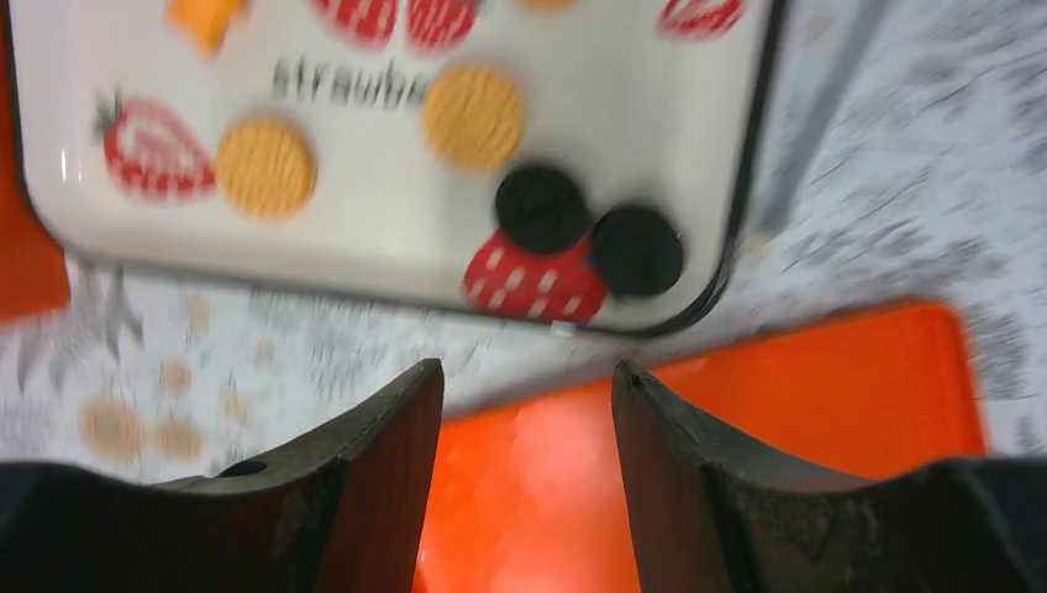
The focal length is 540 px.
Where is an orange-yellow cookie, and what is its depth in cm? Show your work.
Pixel: (474, 111)
Endpoints: (474, 63), (474, 168)
Apparent span = 168 - 63 = 105 px
Real span ~ 4.8 cm
Depth = focal length * real span / apparent span = 540 * 4.8 / 105 = 24.7 cm
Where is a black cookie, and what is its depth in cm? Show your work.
Pixel: (540, 203)
Endpoints: (526, 166), (555, 253)
Apparent span = sqrt((555 - 526)**2 + (253 - 166)**2) = 92 px
Real span ~ 4.3 cm
Depth = focal length * real span / apparent span = 540 * 4.3 / 92 = 25.2 cm
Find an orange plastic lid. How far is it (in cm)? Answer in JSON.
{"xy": [848, 389], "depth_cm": 27.7}
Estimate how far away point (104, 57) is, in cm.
26.4
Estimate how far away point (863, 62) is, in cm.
24.3
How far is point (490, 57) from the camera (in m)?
0.251
